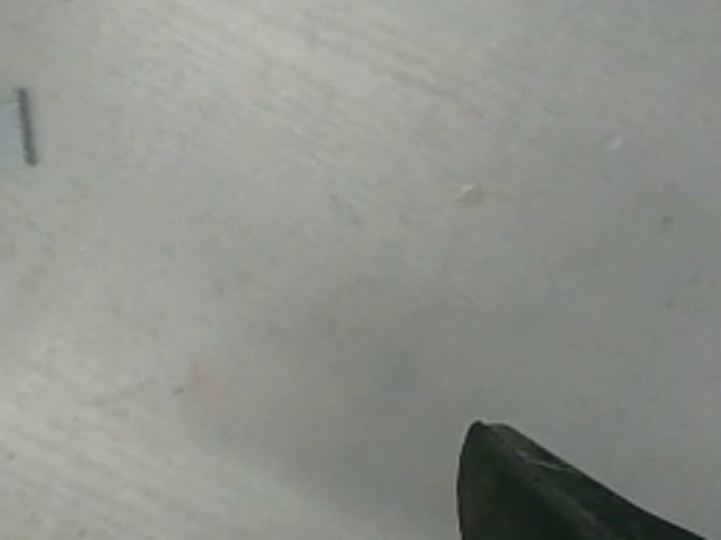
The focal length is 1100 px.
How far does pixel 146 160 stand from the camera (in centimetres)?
25.5

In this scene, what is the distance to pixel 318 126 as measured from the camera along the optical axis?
0.255 meters

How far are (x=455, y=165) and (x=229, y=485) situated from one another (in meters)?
0.091

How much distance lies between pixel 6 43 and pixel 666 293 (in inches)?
6.43

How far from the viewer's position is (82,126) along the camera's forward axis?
0.835ft

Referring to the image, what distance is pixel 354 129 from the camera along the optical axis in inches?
10.03

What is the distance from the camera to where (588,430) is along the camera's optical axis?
0.257 metres

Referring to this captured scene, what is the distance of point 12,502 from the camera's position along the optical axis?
0.841 feet

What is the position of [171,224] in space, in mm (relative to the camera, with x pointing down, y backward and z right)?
(-11, -255, -45)

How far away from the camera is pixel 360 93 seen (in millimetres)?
255

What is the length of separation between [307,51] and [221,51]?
0.020 meters

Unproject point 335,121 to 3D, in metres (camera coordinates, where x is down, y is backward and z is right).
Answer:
(-0.034, -0.255, -0.006)

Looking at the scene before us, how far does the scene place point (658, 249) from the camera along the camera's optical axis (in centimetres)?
25.6

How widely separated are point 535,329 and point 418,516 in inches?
2.00

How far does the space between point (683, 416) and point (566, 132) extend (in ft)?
0.228

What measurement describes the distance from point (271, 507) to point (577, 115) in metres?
0.114

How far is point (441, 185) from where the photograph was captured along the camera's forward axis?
255 mm

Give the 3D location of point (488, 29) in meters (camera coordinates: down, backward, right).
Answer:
(-0.054, -0.255, 0.028)
